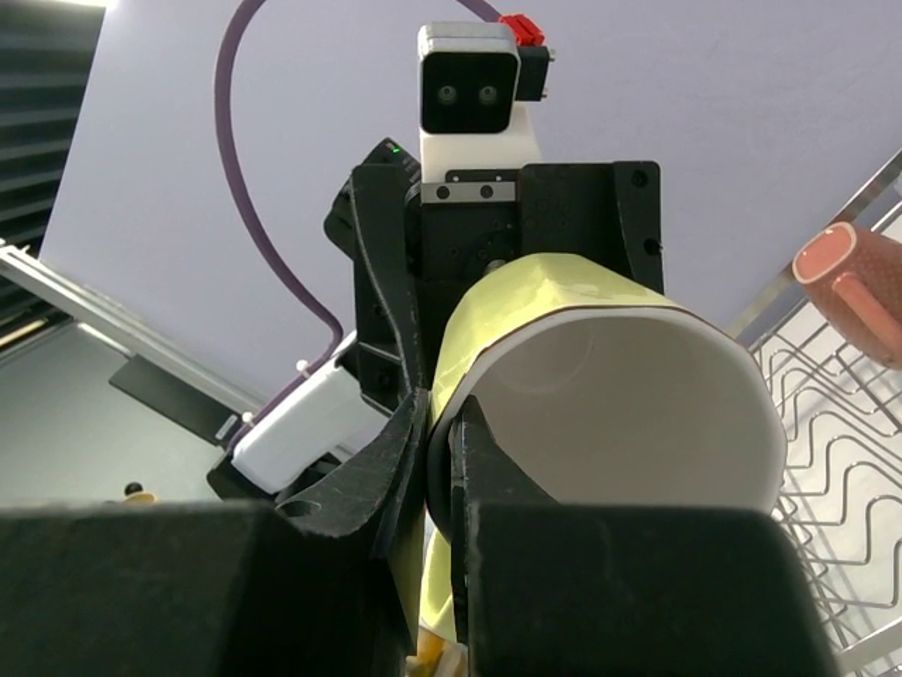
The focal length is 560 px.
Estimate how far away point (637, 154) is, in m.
0.61
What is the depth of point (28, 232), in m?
2.79
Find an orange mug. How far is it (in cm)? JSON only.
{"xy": [847, 268], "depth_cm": 38.3}
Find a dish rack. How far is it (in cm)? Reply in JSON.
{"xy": [837, 401], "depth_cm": 48.9}
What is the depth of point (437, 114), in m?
0.25
